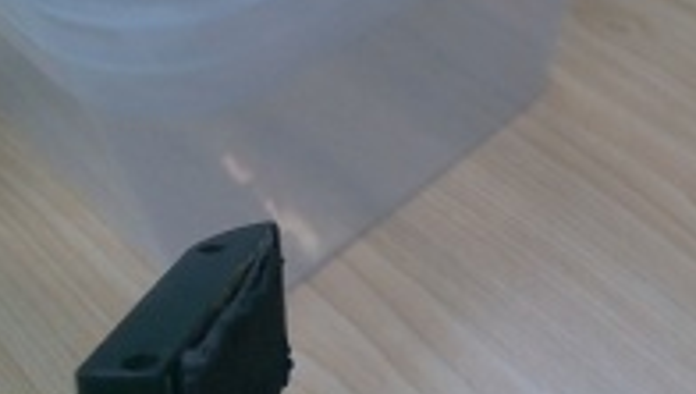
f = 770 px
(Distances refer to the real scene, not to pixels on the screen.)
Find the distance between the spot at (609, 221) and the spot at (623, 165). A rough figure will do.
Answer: approx. 3 centimetres
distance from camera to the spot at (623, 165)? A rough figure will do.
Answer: approx. 27 centimetres
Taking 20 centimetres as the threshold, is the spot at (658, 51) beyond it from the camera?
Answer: yep
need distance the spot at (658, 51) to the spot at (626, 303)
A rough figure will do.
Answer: approx. 13 centimetres
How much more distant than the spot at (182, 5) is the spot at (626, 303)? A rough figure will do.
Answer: approx. 5 centimetres
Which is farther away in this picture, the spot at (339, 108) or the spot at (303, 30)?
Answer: the spot at (339, 108)
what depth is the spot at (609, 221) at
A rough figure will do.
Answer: approx. 26 centimetres
